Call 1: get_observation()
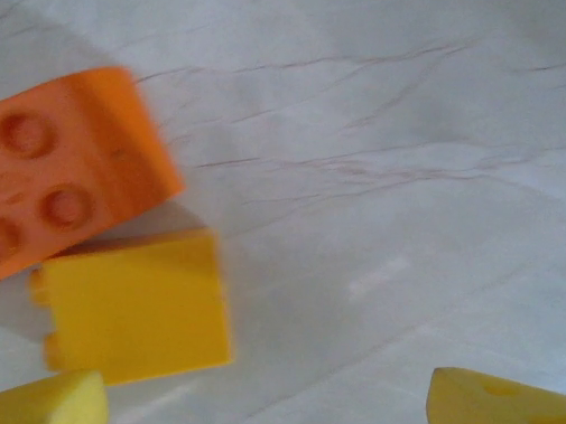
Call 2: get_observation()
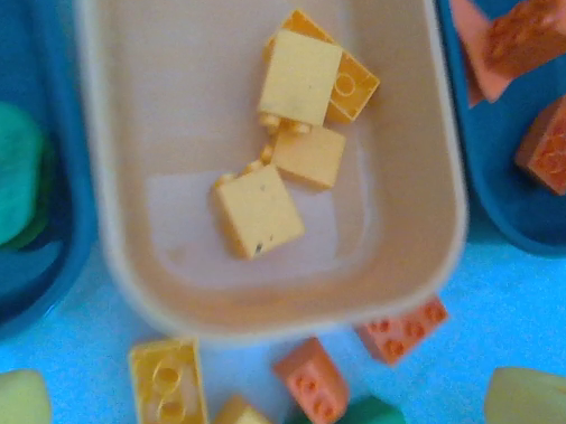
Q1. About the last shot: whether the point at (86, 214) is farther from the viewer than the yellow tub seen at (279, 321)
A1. no

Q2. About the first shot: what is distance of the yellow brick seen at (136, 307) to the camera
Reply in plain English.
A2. The camera sees the yellow brick seen at (136, 307) at a depth of 9.7 centimeters.

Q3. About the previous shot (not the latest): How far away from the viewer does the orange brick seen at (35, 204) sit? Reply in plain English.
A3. The camera sees the orange brick seen at (35, 204) at a depth of 8.5 centimeters.

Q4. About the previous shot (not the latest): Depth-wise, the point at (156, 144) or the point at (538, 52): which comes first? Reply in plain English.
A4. Of the point at (156, 144) and the point at (538, 52), the shallower in depth is the point at (156, 144).

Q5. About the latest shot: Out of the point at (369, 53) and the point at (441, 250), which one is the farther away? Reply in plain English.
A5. Looking at the point at (369, 53) and the point at (441, 250), the one further back is the point at (369, 53).

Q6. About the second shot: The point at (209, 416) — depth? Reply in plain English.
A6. The point at (209, 416) is at a depth of 22.6 centimeters.

